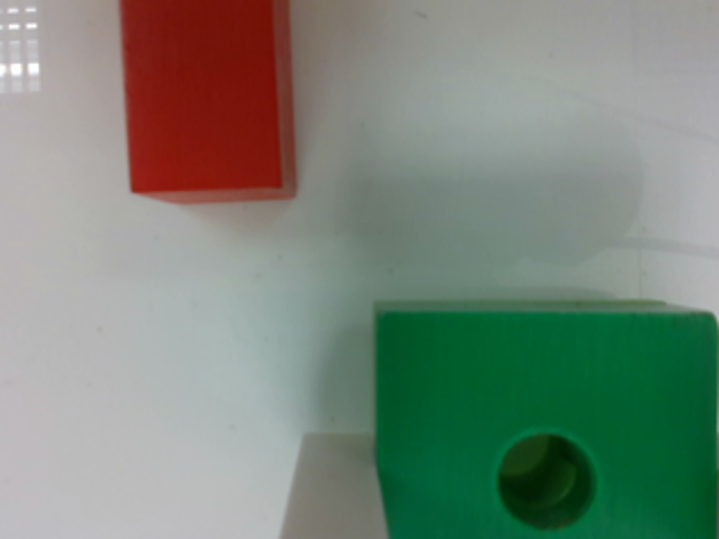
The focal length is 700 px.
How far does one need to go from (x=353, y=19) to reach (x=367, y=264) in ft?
0.179

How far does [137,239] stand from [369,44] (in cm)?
6.8

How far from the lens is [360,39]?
15.5 centimetres

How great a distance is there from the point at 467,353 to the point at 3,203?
0.109 m

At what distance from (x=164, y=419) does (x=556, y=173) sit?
0.105m

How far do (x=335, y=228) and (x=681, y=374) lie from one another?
7.6 centimetres

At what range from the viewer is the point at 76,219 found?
158 mm

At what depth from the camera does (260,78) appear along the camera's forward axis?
0.128 m

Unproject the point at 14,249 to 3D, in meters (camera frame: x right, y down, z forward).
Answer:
(-0.078, -0.005, 0.158)

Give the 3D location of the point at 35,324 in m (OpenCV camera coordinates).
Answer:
(-0.074, 0.012, 0.160)

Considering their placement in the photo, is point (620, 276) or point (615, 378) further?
point (620, 276)

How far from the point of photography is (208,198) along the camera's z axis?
14.5 cm

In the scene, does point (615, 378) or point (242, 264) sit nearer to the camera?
point (615, 378)

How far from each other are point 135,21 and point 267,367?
7.8cm

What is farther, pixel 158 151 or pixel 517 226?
pixel 517 226

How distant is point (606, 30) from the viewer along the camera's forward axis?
0.507 ft

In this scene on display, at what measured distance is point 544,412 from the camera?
0.121m

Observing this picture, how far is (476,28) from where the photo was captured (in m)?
0.155

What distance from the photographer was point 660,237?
0.518 ft

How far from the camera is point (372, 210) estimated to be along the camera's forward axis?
158mm

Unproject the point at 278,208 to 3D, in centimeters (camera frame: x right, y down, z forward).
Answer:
(-1.8, -1.4, 15.8)
